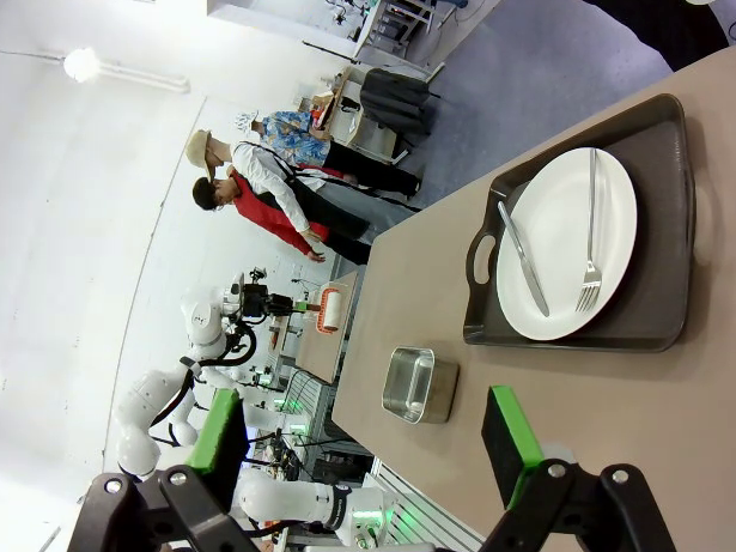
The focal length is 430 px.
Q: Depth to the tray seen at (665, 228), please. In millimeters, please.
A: 382 millimeters.
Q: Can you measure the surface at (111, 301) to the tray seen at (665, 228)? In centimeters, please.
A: 449.5 centimeters.
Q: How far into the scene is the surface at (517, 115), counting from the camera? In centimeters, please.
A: 242.9 centimeters.
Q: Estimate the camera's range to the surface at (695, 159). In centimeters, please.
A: 35.9 centimeters.
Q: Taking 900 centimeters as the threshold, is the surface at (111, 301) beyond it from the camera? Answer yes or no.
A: No.
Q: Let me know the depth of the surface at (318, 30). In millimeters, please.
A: 3784 millimeters.
